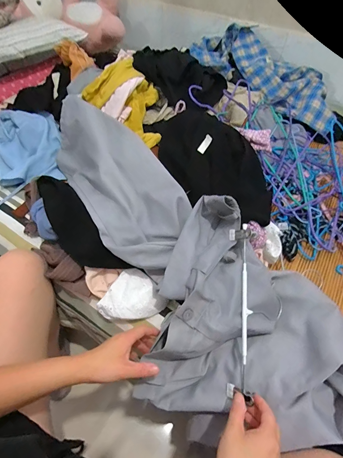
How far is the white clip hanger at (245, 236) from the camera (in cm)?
48.1
